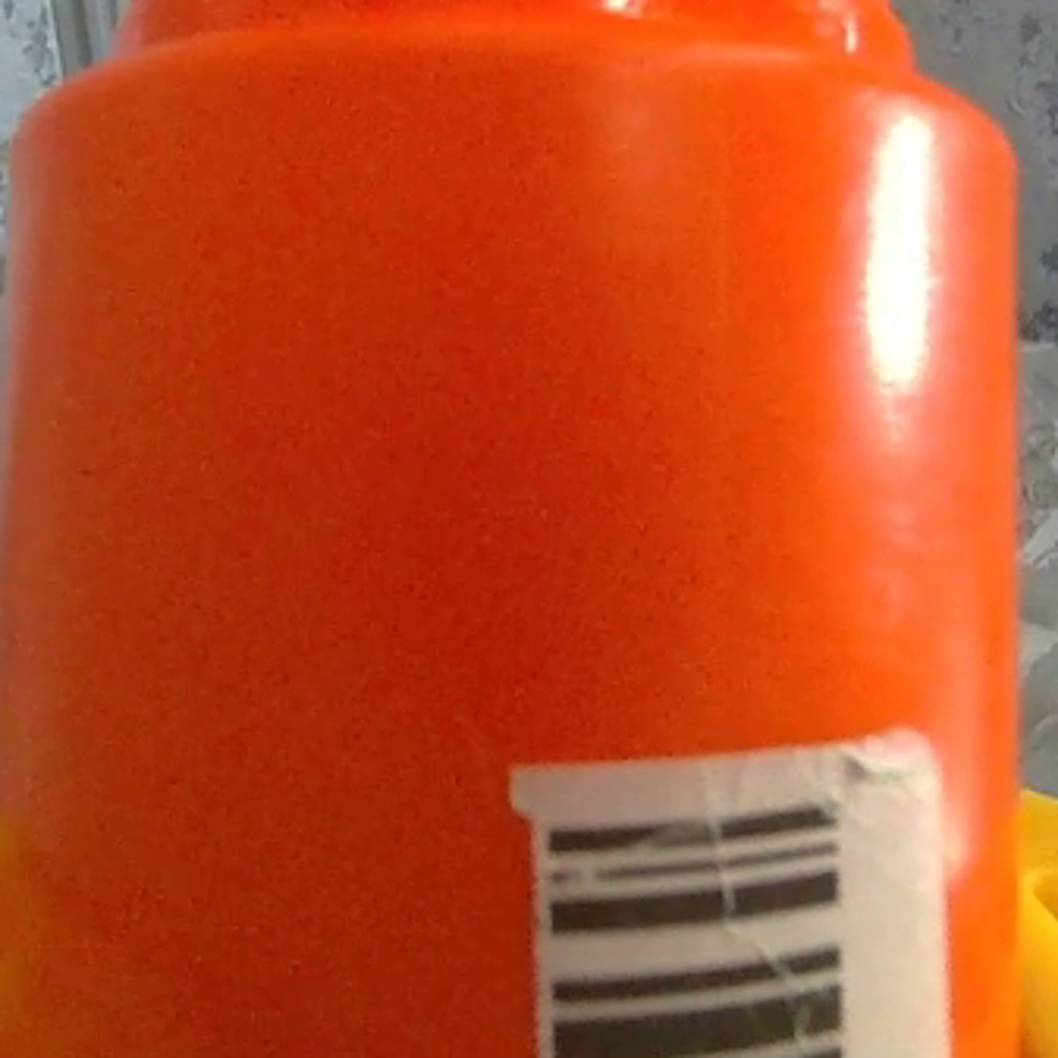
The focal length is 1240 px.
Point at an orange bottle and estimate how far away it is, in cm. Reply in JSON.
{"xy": [507, 607], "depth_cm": 4.5}
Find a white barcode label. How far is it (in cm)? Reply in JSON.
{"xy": [742, 908], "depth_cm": 4.6}
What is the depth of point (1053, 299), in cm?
61.3
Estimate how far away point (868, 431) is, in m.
0.049
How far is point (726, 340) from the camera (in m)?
0.046
